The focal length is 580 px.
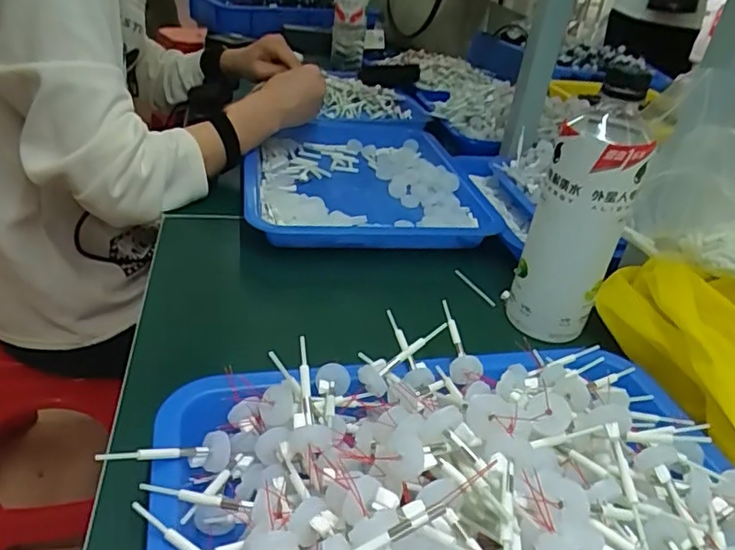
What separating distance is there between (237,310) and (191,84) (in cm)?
51.3

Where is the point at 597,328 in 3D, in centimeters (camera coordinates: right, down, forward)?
(20.0, 4.6, 50.2)

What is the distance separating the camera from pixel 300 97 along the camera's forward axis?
0.715 meters

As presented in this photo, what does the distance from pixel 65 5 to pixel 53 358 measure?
18.29 inches

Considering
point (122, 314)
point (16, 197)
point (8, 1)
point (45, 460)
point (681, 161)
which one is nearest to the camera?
point (681, 161)

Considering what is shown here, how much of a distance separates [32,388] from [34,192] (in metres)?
0.333

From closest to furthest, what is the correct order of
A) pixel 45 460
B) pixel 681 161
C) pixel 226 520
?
1. pixel 226 520
2. pixel 681 161
3. pixel 45 460

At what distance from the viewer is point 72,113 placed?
21.39 inches

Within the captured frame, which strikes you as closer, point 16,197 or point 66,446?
point 16,197

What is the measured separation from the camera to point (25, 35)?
20.65 inches

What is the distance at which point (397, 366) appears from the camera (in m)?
0.370

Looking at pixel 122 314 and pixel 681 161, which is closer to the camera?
pixel 681 161

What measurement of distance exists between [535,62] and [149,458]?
668 mm

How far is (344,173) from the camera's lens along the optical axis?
757 mm

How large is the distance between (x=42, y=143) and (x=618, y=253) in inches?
22.15

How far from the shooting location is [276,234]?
544 millimetres

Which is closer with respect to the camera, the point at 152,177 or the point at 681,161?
the point at 681,161

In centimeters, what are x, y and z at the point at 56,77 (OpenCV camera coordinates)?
(-27.4, -17.5, 51.1)

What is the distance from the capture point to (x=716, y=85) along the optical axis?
0.424m

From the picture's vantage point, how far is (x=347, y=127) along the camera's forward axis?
82.0 centimetres

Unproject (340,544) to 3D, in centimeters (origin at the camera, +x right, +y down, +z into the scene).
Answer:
(-1.0, 10.2, 21.8)

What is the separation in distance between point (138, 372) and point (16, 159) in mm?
279

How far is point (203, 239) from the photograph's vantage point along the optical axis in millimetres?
600
